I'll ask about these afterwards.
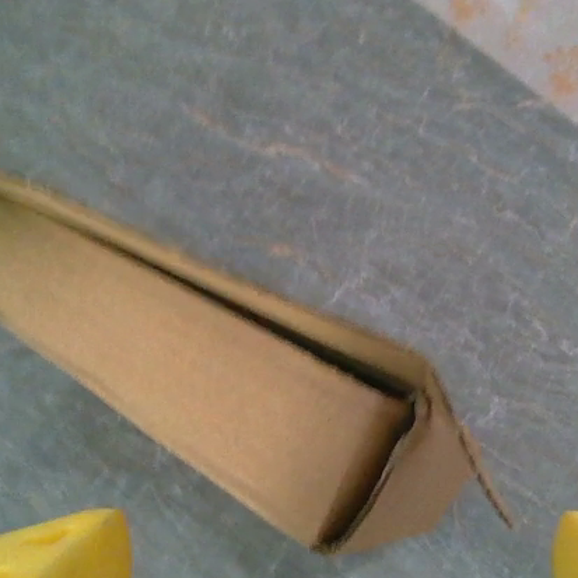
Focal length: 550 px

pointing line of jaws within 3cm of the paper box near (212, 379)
nope

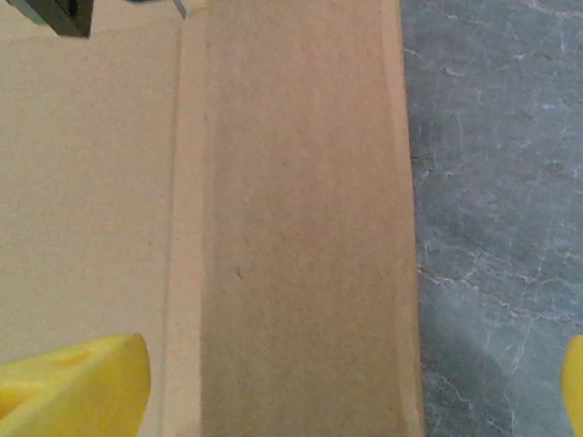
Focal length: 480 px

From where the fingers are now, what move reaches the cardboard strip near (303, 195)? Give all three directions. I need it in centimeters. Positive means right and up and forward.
-1.1, +2.5, +2.0

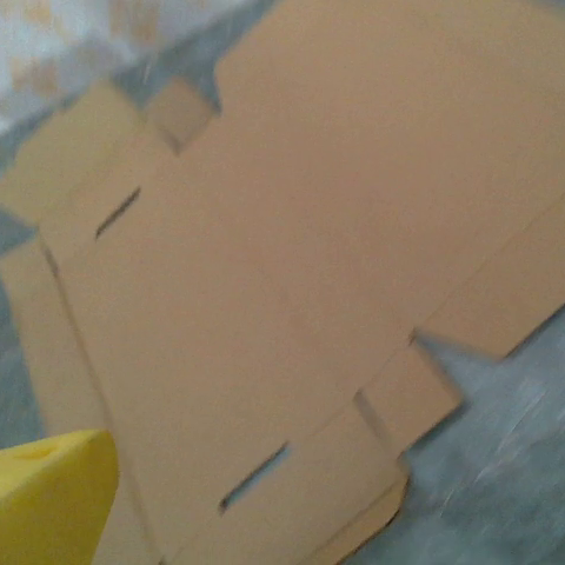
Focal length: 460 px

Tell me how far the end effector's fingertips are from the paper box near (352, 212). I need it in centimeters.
23.8

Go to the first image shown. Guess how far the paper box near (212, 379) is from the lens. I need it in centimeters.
18.0

